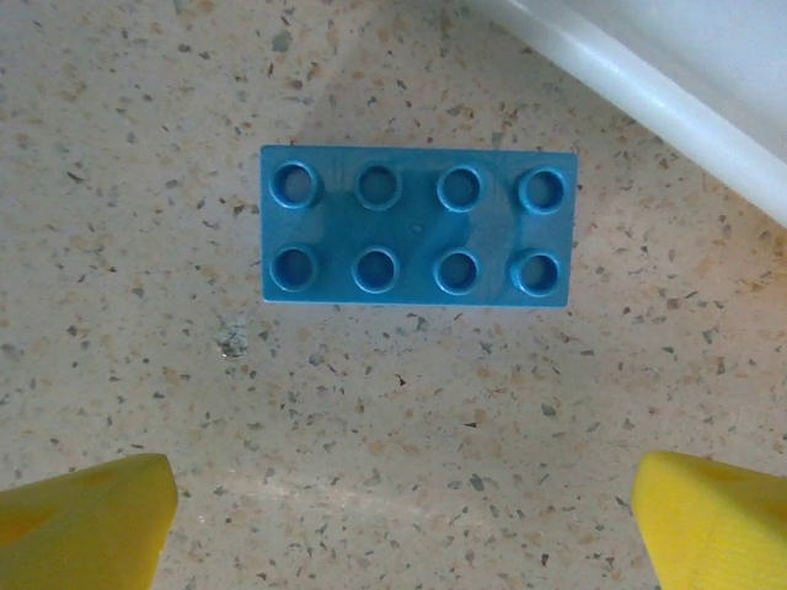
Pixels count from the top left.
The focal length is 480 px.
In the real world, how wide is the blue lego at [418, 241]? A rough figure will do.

Just about 3 centimeters.

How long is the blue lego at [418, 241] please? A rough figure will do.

Roughly 6 centimeters.

